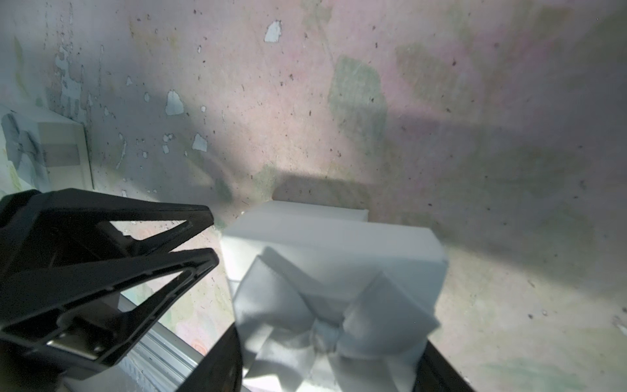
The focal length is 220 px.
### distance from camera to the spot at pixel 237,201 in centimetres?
The spot at pixel 237,201 appears at a camera distance of 17.5cm.

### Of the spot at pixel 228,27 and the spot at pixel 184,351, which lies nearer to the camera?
The spot at pixel 228,27 and the spot at pixel 184,351 differ in depth, and the closer of them is the spot at pixel 228,27.

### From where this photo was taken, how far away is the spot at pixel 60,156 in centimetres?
The distance from the camera to the spot at pixel 60,156 is 21.9cm.

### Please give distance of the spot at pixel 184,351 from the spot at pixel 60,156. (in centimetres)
The vector from the spot at pixel 184,351 to the spot at pixel 60,156 has a length of 23.7cm.

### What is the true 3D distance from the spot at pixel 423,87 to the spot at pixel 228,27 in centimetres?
The spot at pixel 423,87 and the spot at pixel 228,27 are 12.6cm apart.

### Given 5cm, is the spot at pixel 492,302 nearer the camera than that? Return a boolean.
false

